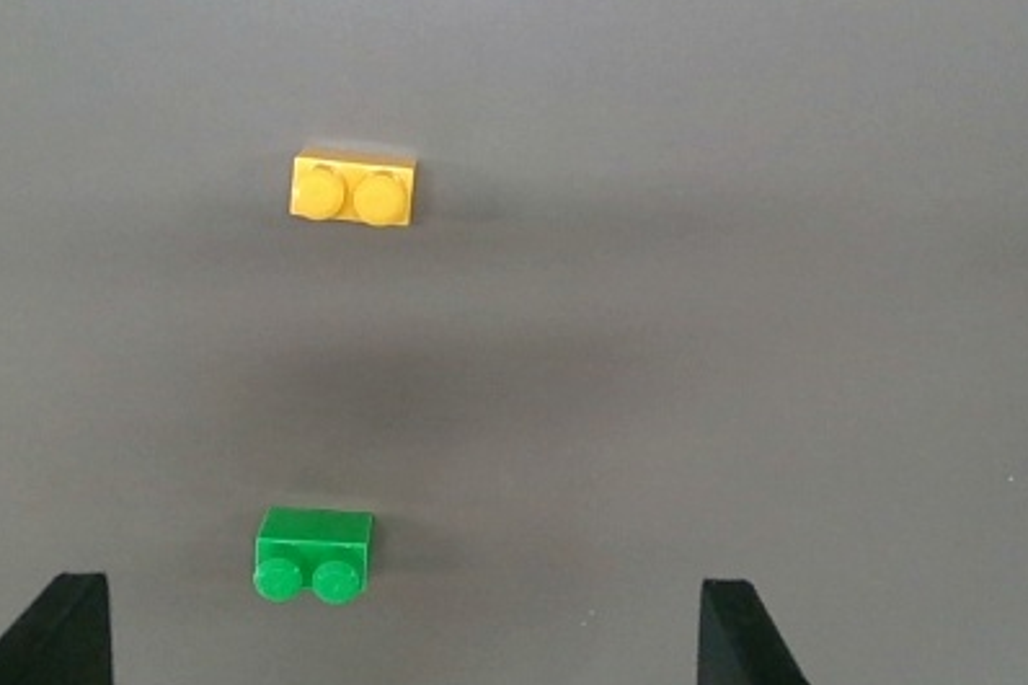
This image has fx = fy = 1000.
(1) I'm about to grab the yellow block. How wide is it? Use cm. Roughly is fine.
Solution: 4cm
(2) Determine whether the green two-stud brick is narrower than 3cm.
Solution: no
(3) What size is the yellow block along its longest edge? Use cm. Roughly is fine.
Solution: 6cm
